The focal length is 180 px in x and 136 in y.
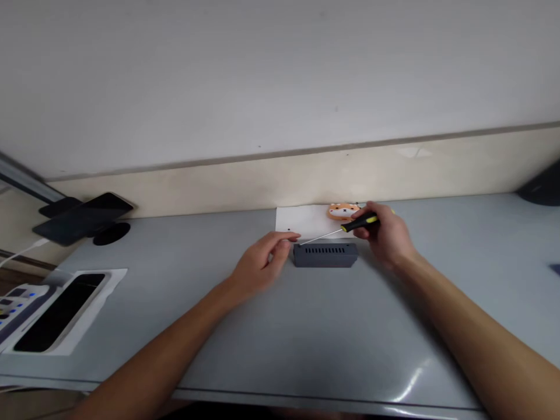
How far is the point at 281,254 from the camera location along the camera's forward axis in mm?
272

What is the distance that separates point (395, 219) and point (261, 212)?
28.7 centimetres

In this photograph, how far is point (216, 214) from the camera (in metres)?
0.471

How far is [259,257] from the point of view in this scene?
27.3 centimetres

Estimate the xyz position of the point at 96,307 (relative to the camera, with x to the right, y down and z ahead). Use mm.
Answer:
(-337, 235, 321)

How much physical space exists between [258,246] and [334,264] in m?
0.129

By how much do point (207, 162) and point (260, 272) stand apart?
29.5cm

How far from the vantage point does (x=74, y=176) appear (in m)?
0.366

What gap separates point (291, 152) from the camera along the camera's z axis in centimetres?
34.4

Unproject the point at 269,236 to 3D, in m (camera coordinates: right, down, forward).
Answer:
(-0.018, 0.056, 0.296)

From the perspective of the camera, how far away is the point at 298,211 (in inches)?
17.47

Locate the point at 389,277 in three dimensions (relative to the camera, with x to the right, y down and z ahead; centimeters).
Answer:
(16.3, 13.3, 28.7)

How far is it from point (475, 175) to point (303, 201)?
390 millimetres

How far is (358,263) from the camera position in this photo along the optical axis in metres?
0.329

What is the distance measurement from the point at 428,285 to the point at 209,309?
28.6 cm

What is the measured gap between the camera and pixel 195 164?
1.211ft

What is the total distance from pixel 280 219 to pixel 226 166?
193mm

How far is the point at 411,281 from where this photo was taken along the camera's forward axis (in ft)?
0.832
